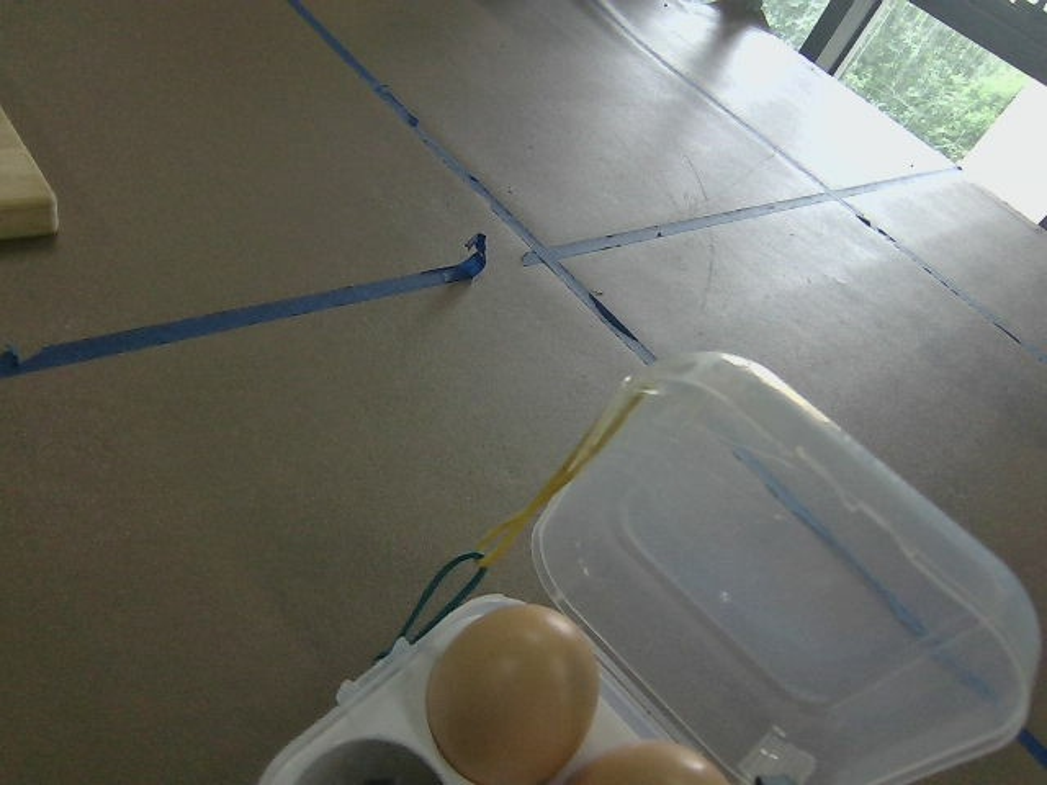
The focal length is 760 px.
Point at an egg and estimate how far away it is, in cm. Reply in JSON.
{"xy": [512, 694], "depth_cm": 17.7}
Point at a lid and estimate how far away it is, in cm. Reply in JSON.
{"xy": [769, 571], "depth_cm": 32.5}
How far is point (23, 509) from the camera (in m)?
0.22
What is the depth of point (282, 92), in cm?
44.7
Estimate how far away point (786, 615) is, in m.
0.31
